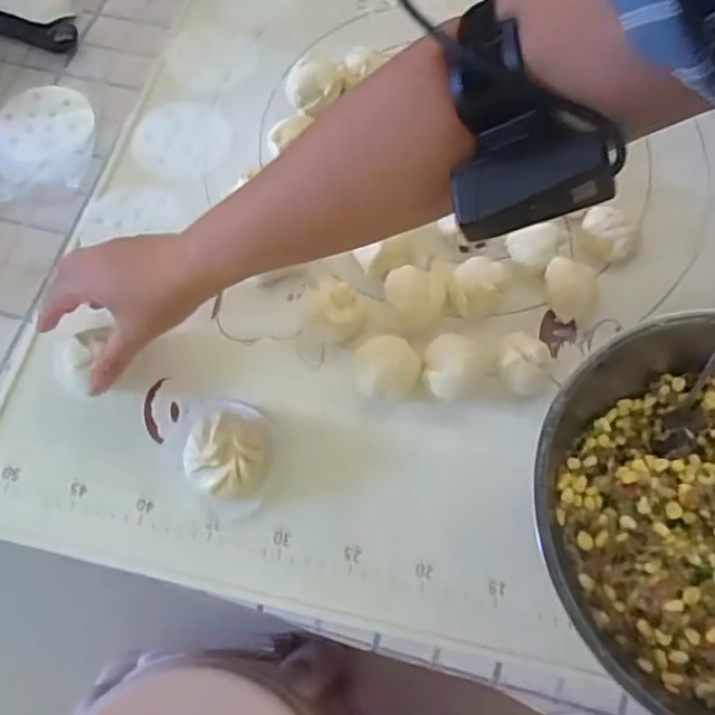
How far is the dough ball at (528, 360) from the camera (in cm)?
50.8
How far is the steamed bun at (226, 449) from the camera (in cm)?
47.7
